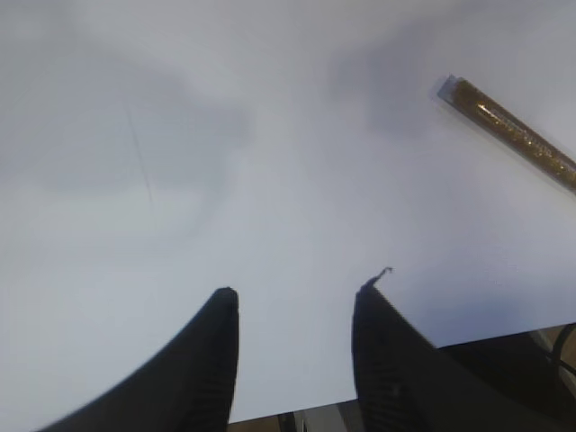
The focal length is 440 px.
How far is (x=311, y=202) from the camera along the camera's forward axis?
0.262 m

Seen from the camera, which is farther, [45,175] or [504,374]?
[504,374]

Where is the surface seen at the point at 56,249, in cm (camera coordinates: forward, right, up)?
(25.3, -13.1, -2.7)

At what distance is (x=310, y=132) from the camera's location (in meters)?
0.255

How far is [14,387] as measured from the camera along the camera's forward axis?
0.866ft

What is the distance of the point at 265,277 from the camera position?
267mm

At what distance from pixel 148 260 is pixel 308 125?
0.122 meters

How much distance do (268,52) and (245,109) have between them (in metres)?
0.033

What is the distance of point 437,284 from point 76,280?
0.710 feet

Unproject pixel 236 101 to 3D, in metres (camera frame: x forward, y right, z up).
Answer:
(0.248, -0.029, 0.056)

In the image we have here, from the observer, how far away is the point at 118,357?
267 millimetres

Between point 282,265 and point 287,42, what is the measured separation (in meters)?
0.129

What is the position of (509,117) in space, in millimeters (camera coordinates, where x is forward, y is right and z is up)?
(255, 126, 48)

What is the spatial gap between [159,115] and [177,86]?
0.019 meters

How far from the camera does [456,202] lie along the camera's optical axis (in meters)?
0.270

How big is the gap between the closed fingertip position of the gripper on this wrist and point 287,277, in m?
0.149

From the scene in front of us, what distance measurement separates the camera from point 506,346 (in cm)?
29.1

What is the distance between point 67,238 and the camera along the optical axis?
0.827ft

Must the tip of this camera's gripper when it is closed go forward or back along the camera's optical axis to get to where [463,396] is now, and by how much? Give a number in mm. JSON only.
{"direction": "back", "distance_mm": 51}

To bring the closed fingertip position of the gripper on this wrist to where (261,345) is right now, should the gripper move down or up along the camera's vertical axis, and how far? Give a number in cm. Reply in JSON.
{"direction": "down", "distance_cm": 5.7}

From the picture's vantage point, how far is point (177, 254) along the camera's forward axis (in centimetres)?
26.0

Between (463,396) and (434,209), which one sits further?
(434,209)

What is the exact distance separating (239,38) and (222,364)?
19.2 cm

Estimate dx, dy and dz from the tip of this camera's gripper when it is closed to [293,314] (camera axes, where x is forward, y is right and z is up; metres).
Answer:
(0.152, 0.001, -0.038)

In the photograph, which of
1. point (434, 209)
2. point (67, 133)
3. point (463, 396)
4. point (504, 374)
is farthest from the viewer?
point (504, 374)

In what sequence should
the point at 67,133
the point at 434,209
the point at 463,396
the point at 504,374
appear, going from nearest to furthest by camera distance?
the point at 463,396 < the point at 67,133 < the point at 434,209 < the point at 504,374
